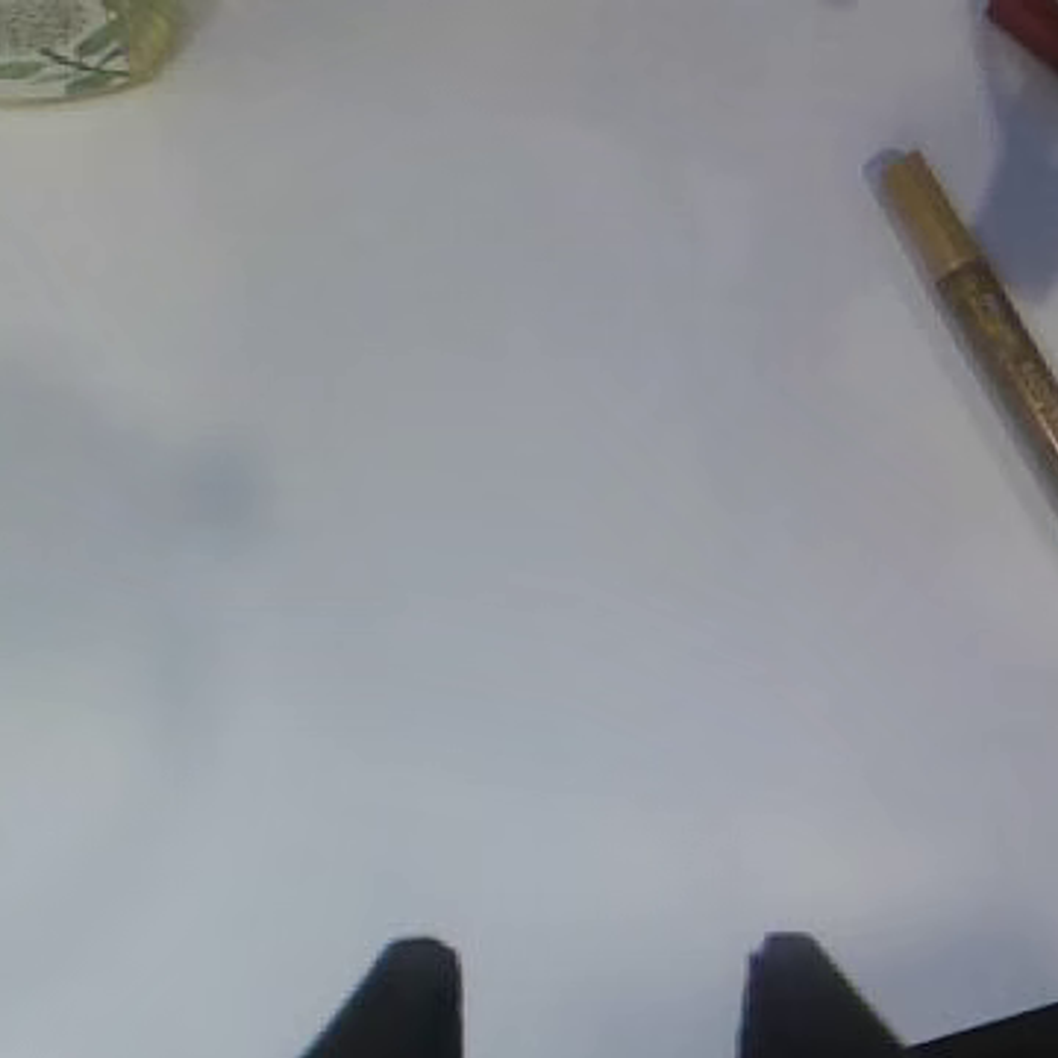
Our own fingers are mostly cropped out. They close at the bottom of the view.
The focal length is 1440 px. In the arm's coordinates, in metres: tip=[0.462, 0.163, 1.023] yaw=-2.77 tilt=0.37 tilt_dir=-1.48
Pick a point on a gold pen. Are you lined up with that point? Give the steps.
Gold pen: pixel (971, 292)
Spot straight below the gripper: (486, 768)
Gap right in the image ≈ 0.124 m
Gap up in the image ≈ 0.125 m
Image right, in the arm's axes = (cos(yaw), sin(yaw)) = (cos(-2.77), sin(-2.77)) = (-0.932, -0.363)
Image up, in the arm's axes = (-sin(yaw), cos(yaw)) = (0.363, -0.932)
Move = gap right × image right + gap up × image up = 0.124 × (-0.932, -0.363) + 0.125 × (0.363, -0.932) = (-0.070, -0.162) m
Goal = tip + move = (0.462, 0.163) + (-0.070, -0.162) = (0.392, 0.001) m
Distance to move = √((-0.070)² + (-0.162)²) = 0.176 m
Lined up (within 0.02 m)? 0.176 ≥ 0.02, so no
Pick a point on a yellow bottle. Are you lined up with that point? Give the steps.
Yellow bottle: pixel (10, 51)
Spot straight below the gripper: (486, 768)
Gap right in the image ≈ -0.110 m
Gap up in the image ≈ 0.164 m
Image right, in the arm's axes = (cos(yaw), sin(yaw)) = (cos(-2.77), sin(-2.77)) = (-0.932, -0.363)
Image up, in the arm's axes = (-sin(yaw), cos(yaw)) = (0.363, -0.932)
Move = gap right × image right + gap up × image up = -0.110 × (-0.932, -0.363) + 0.164 × (0.363, -0.932) = (0.162, -0.113) m
Goal = tip + move = (0.462, 0.163) + (0.162, -0.113) = (0.624, 0.050) m
Distance to move = √(0.162² + (-0.113)²) = 0.198 m
Lined up (within 0.02 m)? 0.198 ≥ 0.02, so no
